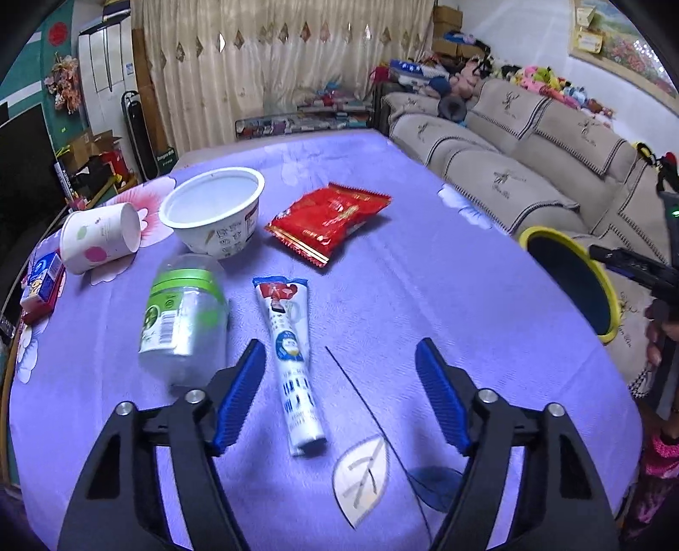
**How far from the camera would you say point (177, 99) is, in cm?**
~172.9 centimetres.

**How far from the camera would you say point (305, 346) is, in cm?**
~15.4 centimetres.

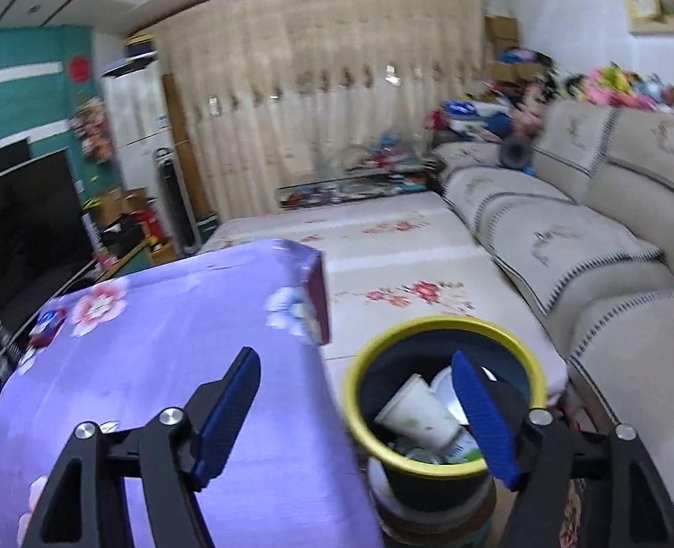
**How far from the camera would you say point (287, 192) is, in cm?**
~281.7 centimetres.

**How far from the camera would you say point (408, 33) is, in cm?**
~216.7 centimetres.

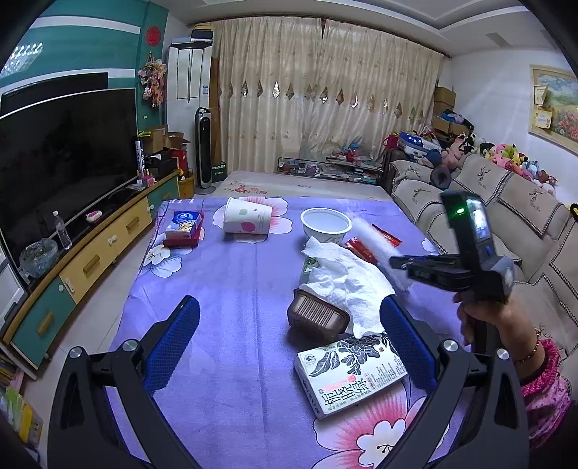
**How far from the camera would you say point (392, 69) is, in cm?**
~201.0 centimetres.

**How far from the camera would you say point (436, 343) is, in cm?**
~6.6 centimetres.

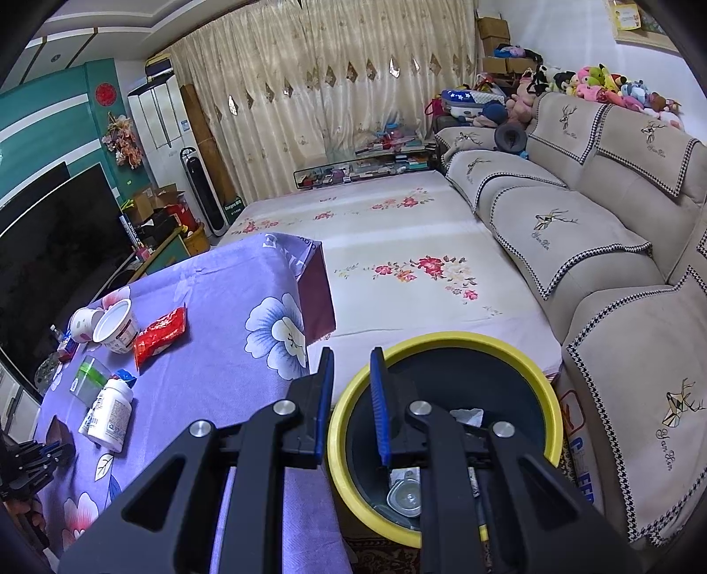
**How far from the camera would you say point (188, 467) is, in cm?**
~4.7 centimetres.

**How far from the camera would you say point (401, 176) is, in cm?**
~213.8 centimetres.

